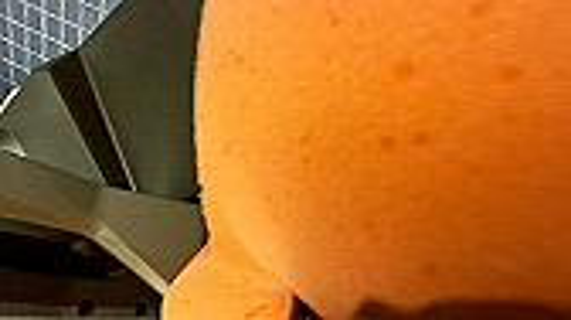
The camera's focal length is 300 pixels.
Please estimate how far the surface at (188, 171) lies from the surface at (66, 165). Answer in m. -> That's roughly 0.173 m.
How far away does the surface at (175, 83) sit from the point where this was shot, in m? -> It's 0.328 m away.
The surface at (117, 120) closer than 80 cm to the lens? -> yes
